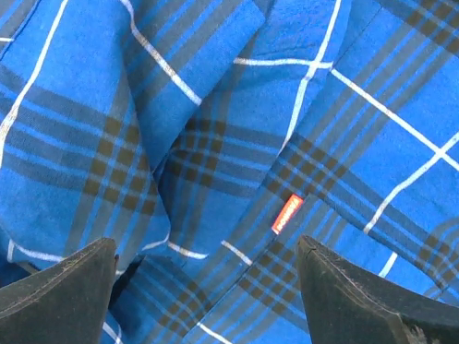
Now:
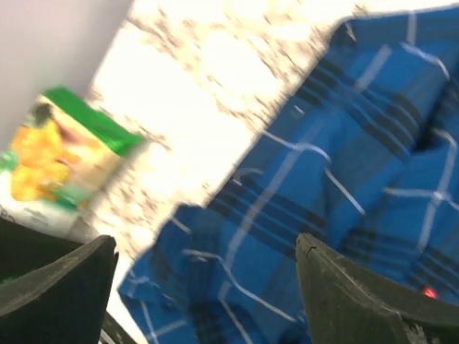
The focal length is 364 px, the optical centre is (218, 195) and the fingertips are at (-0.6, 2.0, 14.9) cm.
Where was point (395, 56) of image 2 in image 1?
out of view
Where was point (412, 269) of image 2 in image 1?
[273, 170]
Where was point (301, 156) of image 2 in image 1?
[78, 2]
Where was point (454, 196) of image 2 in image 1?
[336, 60]
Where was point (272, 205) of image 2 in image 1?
[41, 112]
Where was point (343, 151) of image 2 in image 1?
out of view
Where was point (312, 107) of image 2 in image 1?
out of view
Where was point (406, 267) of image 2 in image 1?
[267, 171]
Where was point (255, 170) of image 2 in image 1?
out of view
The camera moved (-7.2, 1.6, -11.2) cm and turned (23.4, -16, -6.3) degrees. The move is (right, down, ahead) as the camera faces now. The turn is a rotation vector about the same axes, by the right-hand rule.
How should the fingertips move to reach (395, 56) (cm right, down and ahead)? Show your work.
Same point in image 1: out of view, so can't triangulate
Depth ≈ 29.6 cm
Right of the camera ≈ 14.6 cm
Down from the camera ≈ -11.5 cm
From the fingertips = (right, down, depth) - fingertips = (14.6, -11.5, 29.6) - (-0.6, 2.0, 14.9) = (15.2, -13.5, 14.7) cm
Would closing now pinch that exact spot? no
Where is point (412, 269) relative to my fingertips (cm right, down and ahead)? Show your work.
Same point in image 1: (273, 170)
Lens distortion: small
With the camera's turn undone = (273, 170) rotated by (-23.4, 16, 6.3) degrees = (387, 343)
Disparity in y = 343 - 269 = 74 px
Pixels from centre = 343 - 195 = 148 px
Depth = (focal length * move down - pixels from centre * move ahead) / disparity = (364 * 1.6 - 148 * (-11.2)) / 74 = (582.4 - (-1657.6)) / 74 = 2240 / 74 = 30.3 cm
Right of the camera ≈ 16.3 cm
Down from the camera ≈ 6.3 cm
From the fingertips = (right, down, depth) - fingertips = (16.3, 6.3, 30.3) - (-0.6, 2.0, 14.9) = (16.9, 4.3, 15.4) cm
Would closing now pinch that exact spot? no
